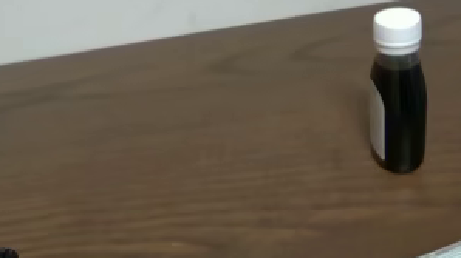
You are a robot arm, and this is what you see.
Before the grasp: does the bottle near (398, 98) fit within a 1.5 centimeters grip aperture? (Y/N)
N
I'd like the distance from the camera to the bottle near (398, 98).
about 13 inches
